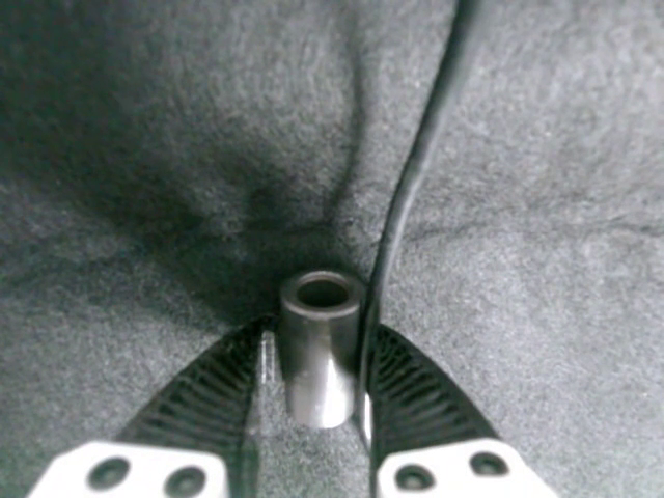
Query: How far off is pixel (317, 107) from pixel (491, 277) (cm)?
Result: About 6.7 cm apart.
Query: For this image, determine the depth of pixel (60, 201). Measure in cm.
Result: Roughly 11.2 cm.
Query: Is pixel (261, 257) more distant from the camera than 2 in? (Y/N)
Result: Y
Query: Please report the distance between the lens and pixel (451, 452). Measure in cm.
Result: The depth is 7.9 cm.
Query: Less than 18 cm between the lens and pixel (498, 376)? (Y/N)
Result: Y
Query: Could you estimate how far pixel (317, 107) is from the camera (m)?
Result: That's 0.099 m.
